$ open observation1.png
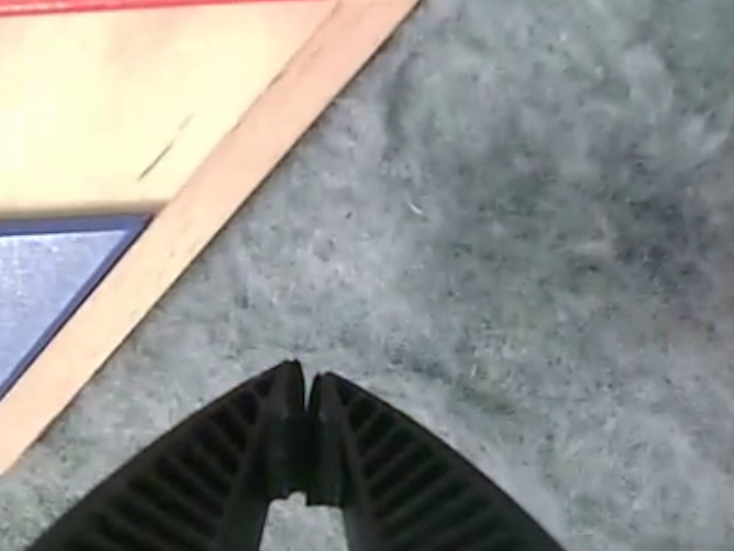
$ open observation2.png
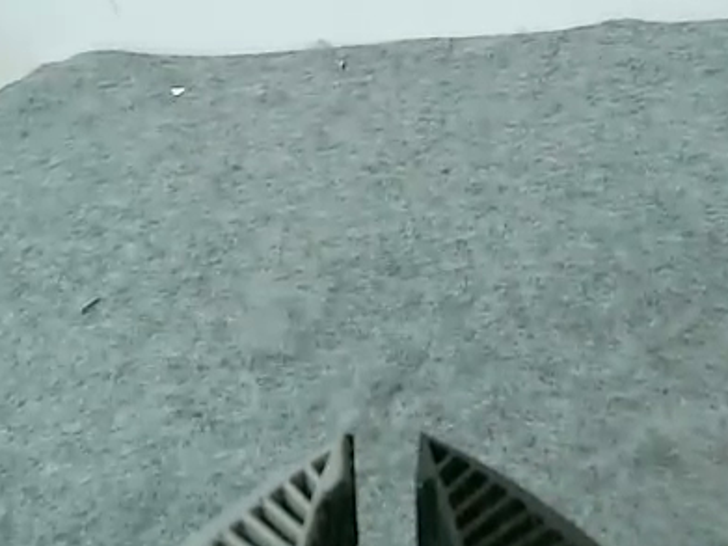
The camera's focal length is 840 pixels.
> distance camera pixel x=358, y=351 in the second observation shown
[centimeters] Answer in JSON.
{"answer_cm": 26.4}
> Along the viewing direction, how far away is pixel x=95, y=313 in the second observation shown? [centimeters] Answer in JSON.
{"answer_cm": 31.7}
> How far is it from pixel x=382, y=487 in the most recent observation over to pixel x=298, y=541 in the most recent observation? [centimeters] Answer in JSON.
{"answer_cm": 12.7}
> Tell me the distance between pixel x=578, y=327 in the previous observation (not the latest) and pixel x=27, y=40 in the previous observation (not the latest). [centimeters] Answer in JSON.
{"answer_cm": 11.3}
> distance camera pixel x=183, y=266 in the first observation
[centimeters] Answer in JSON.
{"answer_cm": 15.1}
